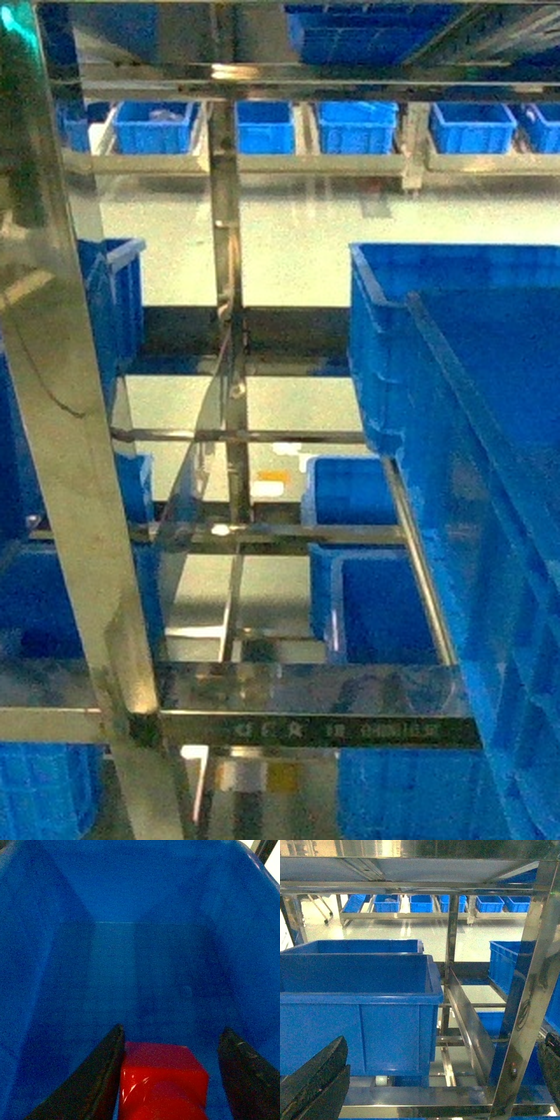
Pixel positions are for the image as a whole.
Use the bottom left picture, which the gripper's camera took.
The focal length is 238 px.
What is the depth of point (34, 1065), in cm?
28.7
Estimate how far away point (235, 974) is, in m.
0.37
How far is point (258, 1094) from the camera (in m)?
0.07
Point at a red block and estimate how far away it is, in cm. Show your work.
Pixel: (159, 1081)
Edge pixels: (119, 1080), (207, 1083)
Size in pixels = √((207 - 119)² + (1083 - 1080)²) = 88 px
Actual size ≈ 3.0 cm
Depth = focal length · actual size / size in pixels = 238 · 3.0 / 88 = 8.1 cm
